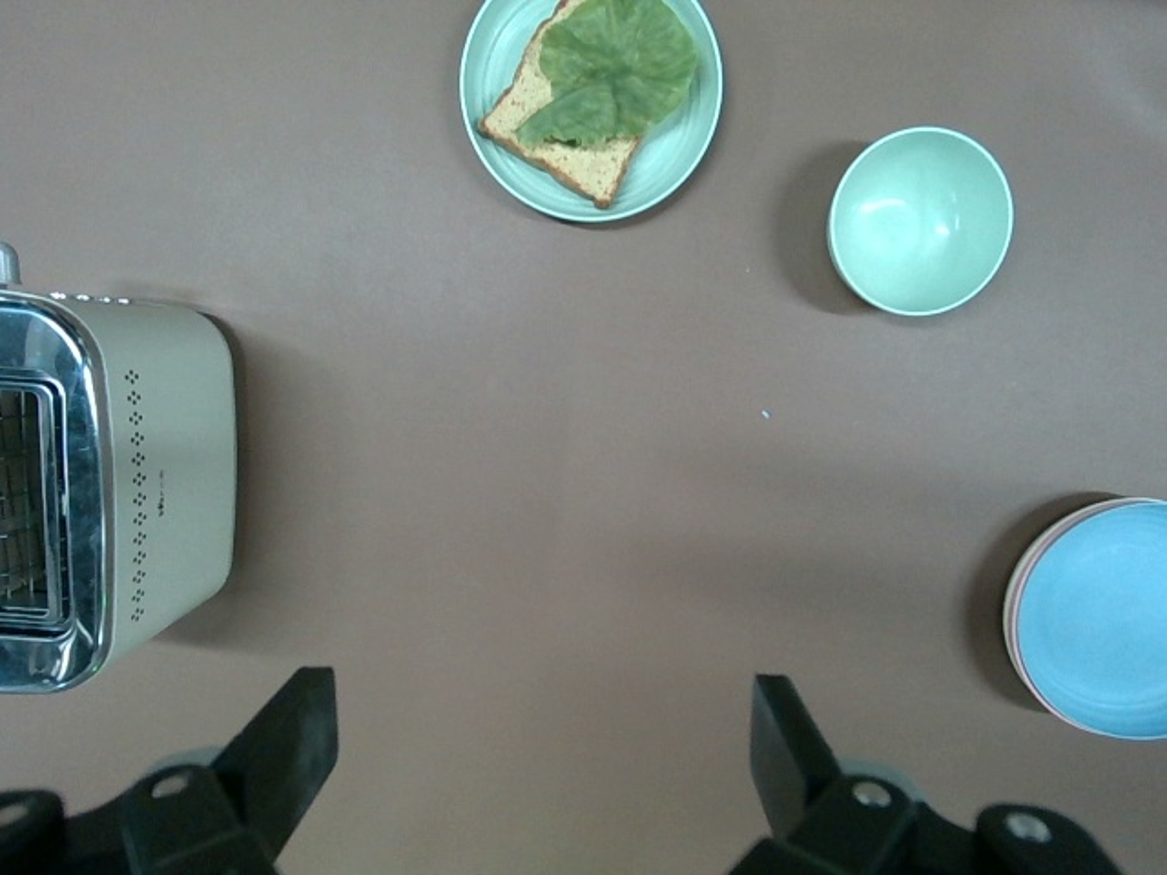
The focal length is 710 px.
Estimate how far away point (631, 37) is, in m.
0.518
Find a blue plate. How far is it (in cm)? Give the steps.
Position in the image: (1087, 593)
Opposite edges: (1086, 509), (1086, 728)
Size in the image = 728 − 509 = 219 px
True size ≈ 18.6 cm
Distance from the camera = focal length × true size ÷ size in the image = 710 × 18.6 ÷ 219 = 60.3 cm
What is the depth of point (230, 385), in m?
0.565
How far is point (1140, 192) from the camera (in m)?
0.563
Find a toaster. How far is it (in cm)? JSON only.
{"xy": [115, 383], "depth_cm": 43.1}
